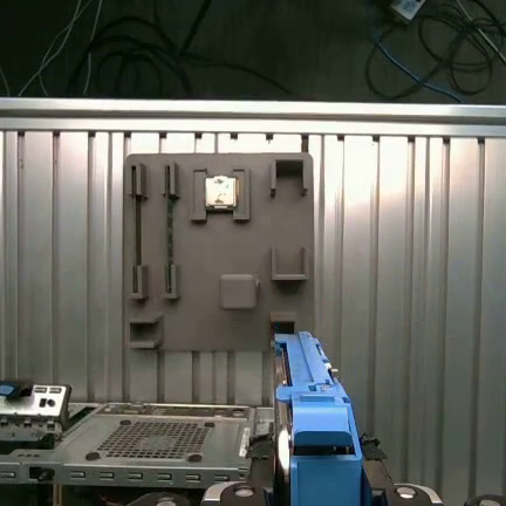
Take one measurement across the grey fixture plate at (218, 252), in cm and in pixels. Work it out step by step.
True span ≈ 21.8 cm
Edges: (217, 154), (217, 351)
Apparent span = 351 − 154 = 197 px
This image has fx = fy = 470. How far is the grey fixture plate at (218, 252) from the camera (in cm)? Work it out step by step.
Distance = focal length × true span ÷ apparent span = 470 × 21.8 ÷ 197 = 52.0 cm
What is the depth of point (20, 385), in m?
0.390
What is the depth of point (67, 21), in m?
1.336
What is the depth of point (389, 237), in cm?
52.2
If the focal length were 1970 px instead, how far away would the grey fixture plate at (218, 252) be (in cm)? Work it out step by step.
Distance = focal length × true span ÷ apparent span = 1970 × 21.8 ÷ 197 = 218.0 cm
